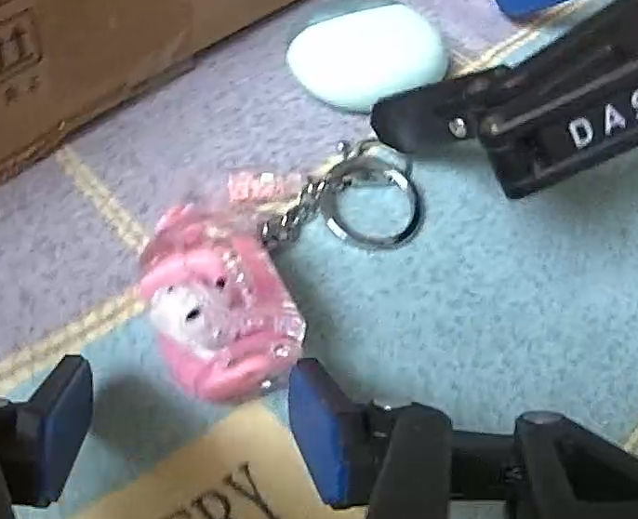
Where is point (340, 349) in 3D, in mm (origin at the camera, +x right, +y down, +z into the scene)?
(6, 24, 182)

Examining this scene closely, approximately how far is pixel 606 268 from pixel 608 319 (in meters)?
0.019

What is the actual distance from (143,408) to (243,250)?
0.153 feet

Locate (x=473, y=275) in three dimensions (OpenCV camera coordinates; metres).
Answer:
(0.046, 0.005, 0.201)

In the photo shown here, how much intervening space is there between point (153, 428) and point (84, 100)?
10.7 cm

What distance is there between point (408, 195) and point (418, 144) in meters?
0.017

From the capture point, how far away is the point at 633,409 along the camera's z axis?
0.594 feet

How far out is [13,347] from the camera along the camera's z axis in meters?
0.168

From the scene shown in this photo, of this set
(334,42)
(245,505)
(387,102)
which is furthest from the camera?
(334,42)

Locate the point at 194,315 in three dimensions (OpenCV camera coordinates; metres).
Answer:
(-0.029, 0.013, 0.161)

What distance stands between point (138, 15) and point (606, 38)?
137mm

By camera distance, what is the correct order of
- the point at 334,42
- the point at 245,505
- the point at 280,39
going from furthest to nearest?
the point at 280,39
the point at 334,42
the point at 245,505

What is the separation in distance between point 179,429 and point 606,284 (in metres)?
0.135

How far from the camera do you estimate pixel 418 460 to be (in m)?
0.089

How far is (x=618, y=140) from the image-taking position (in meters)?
0.152

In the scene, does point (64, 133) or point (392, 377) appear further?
point (64, 133)

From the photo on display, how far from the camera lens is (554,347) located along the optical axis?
190 mm

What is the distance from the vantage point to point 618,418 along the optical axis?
17.9 cm

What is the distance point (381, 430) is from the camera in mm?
108

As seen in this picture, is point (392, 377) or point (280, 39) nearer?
point (392, 377)

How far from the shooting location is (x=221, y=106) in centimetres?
23.1

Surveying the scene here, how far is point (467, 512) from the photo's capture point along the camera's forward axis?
15.7cm

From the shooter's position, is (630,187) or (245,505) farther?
(630,187)
